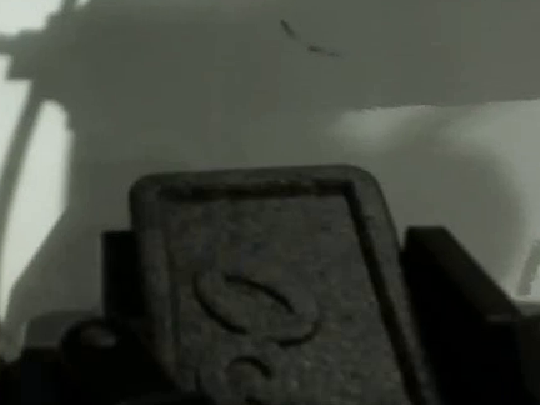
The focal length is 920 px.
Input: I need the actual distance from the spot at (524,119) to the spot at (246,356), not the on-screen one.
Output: 13.6 cm.
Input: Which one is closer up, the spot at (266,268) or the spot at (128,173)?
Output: The spot at (266,268).
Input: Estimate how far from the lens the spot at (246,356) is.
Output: 14.3 cm.
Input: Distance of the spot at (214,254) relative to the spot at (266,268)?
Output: 0.9 cm.
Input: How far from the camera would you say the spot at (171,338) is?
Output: 14.1 cm.
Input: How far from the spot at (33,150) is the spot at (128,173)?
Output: 3.3 cm.
